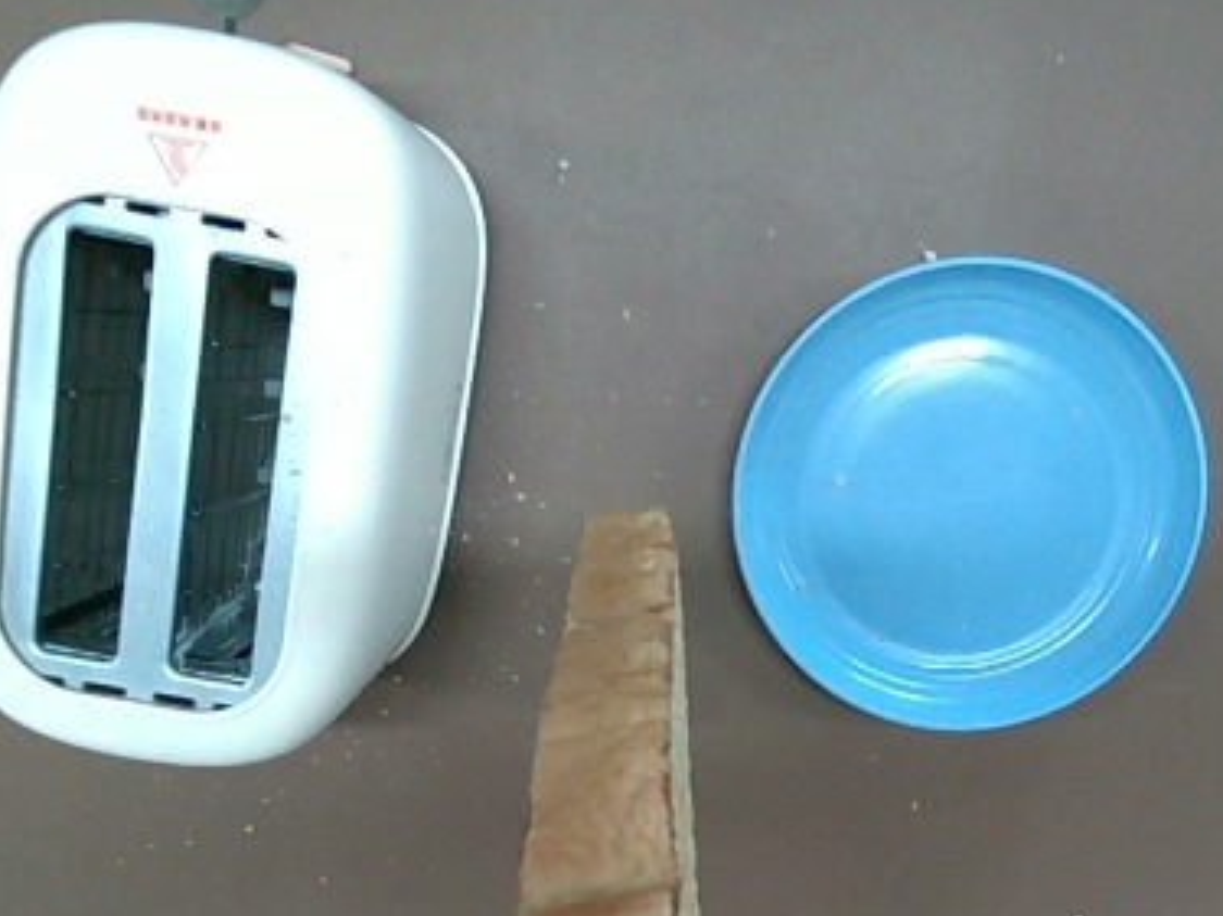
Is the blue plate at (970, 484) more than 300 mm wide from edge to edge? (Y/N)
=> N.
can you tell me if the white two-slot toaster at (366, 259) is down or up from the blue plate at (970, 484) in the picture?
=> Up.
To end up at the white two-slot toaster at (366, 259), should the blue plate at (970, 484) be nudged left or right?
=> Left.
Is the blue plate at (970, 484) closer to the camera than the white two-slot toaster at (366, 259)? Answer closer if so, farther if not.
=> Farther.
